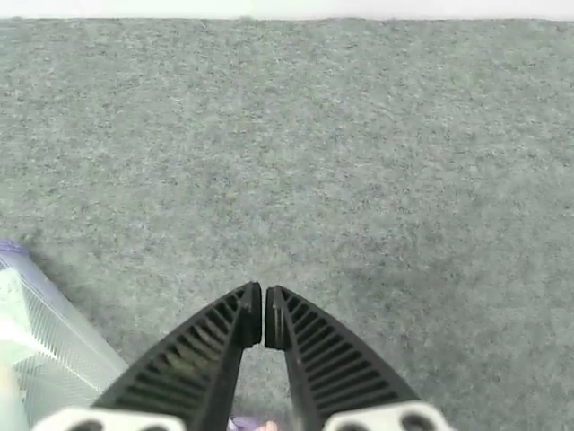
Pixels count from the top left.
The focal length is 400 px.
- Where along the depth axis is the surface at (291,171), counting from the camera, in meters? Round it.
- 0.30 m
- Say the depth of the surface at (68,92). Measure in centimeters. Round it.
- 33 cm
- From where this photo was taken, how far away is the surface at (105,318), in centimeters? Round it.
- 24 cm
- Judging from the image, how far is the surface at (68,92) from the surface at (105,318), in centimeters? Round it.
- 20 cm
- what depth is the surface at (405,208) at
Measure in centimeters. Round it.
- 29 cm
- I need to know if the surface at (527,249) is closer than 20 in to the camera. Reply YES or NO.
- YES
